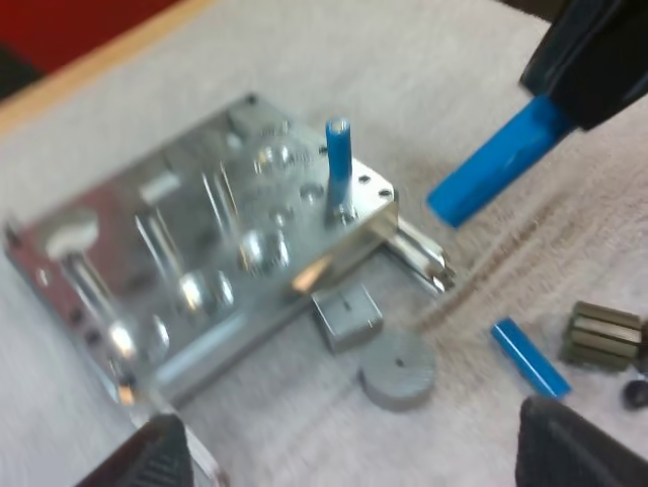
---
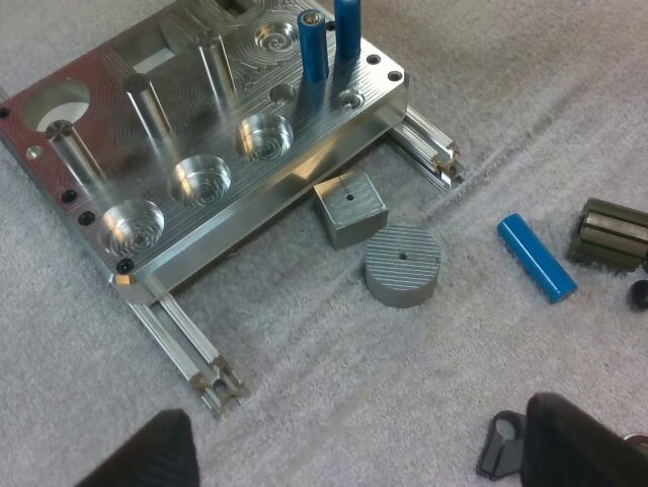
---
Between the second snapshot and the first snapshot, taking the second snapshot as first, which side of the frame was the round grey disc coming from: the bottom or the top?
the top

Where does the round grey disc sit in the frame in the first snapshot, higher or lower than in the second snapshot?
lower

